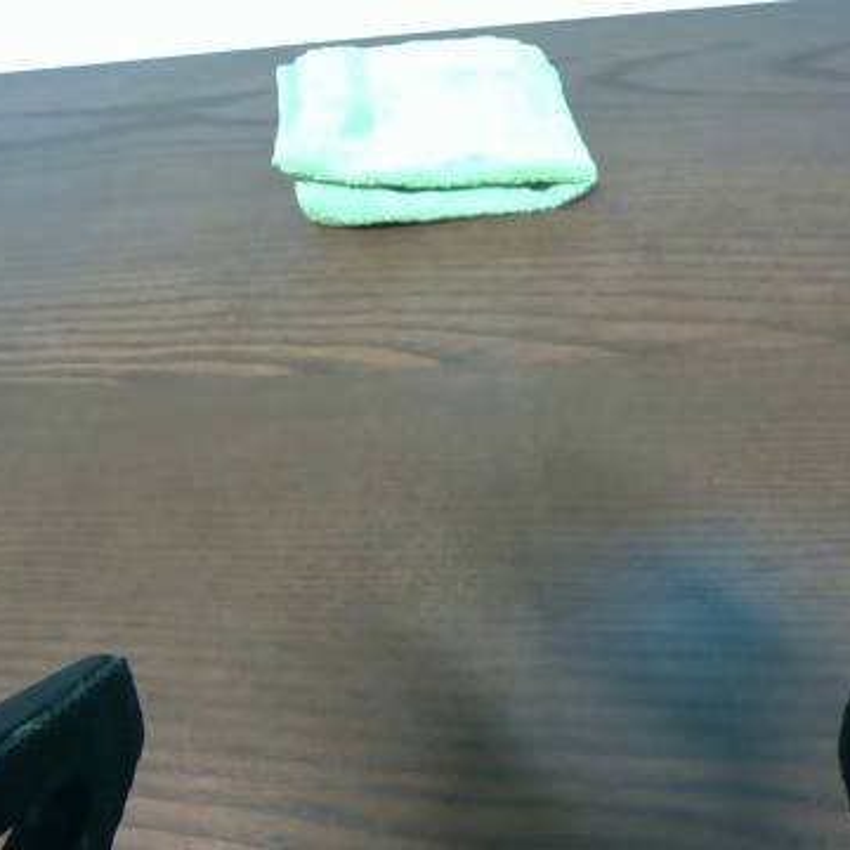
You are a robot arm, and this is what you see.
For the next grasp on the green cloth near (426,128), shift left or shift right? left
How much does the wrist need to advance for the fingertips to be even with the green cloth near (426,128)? 33.2 cm
